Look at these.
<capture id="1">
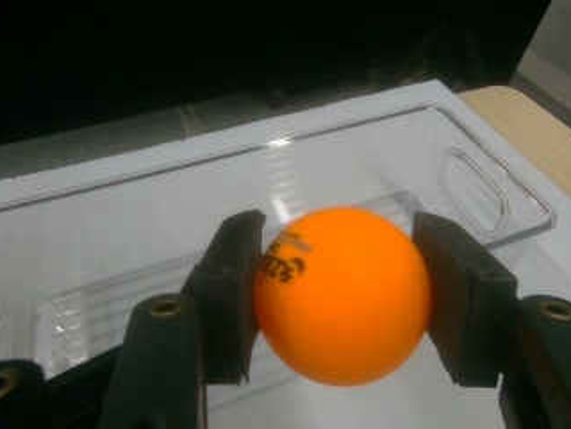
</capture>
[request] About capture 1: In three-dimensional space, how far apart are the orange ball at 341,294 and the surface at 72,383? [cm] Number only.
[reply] 4.8
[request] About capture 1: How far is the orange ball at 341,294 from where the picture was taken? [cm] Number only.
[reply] 7.6
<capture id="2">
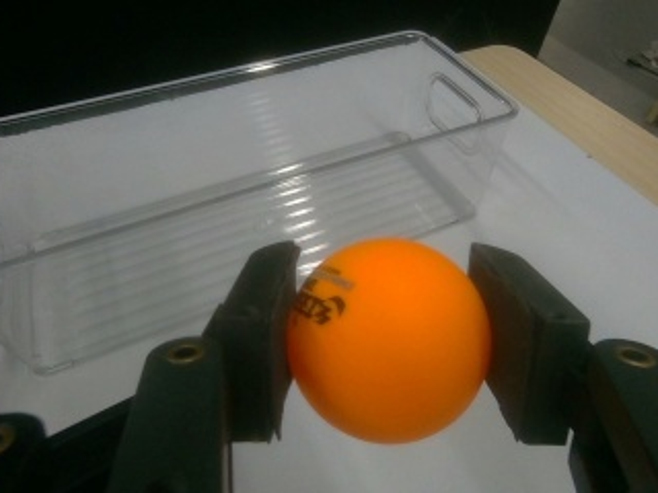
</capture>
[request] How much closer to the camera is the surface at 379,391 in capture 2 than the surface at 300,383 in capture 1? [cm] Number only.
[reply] 12.1
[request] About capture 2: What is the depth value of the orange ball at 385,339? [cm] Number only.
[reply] 7.6
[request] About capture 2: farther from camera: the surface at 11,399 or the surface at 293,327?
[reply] surface at 11,399
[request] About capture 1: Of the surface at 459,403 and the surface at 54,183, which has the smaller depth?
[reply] surface at 459,403
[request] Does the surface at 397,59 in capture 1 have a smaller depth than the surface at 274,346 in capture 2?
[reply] Nope.
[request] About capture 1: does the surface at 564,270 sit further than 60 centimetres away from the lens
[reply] Nope.
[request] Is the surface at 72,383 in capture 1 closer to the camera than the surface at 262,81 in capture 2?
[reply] Yep.
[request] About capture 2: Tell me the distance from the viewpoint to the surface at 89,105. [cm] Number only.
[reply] 22.5
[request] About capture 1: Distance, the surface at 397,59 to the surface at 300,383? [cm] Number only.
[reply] 134.9
